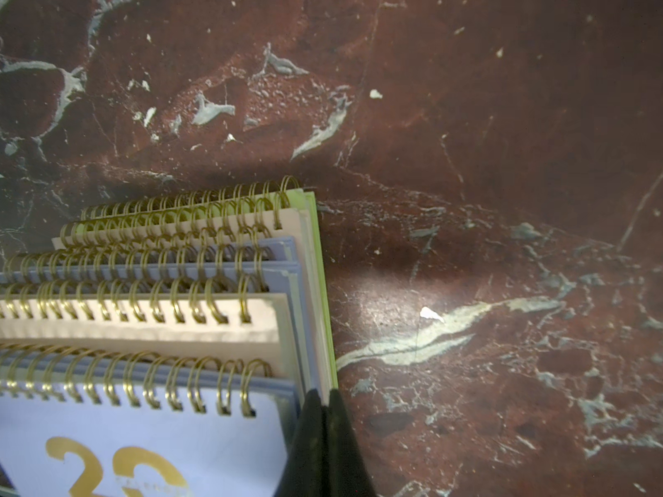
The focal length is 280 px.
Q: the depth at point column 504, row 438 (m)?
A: 0.151 meters
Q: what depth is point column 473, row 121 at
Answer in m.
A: 0.119 meters
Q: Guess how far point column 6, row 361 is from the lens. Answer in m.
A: 0.105 meters
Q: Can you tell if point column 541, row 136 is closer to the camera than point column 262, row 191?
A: yes
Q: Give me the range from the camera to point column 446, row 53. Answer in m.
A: 0.115 meters
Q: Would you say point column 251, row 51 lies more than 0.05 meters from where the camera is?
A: yes
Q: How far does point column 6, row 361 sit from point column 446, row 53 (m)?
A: 0.209 meters
